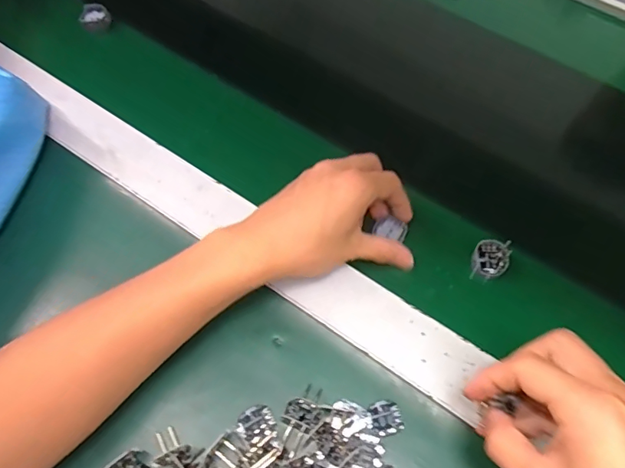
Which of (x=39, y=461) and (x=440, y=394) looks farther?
(x=440, y=394)

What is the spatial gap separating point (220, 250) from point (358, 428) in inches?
5.78

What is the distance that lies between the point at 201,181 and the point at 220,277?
0.129 metres

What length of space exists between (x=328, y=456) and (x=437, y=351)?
4.11 inches

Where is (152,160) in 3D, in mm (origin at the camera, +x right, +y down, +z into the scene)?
(-134, -61, 420)

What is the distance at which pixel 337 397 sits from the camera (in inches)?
12.85

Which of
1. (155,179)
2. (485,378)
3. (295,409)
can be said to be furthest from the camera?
(155,179)

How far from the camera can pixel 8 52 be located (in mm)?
477

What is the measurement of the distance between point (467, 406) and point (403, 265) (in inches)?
4.40

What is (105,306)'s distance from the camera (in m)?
0.295

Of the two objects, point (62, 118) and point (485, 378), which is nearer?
point (485, 378)

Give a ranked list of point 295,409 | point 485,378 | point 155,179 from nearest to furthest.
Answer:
point 485,378 → point 295,409 → point 155,179

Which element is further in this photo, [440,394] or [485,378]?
[440,394]

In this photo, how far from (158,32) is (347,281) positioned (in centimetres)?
66.6

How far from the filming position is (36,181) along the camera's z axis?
0.405 metres

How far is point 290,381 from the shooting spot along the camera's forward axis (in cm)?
33.3

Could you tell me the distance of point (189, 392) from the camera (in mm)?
330

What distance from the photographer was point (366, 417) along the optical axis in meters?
0.313

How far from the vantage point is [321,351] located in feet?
1.116

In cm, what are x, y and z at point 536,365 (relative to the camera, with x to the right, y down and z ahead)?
(11.6, 6.9, 24.6)

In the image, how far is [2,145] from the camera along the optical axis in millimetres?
369

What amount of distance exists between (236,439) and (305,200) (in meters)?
0.162

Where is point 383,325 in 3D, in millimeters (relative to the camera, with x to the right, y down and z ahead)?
(52, 66, 345)
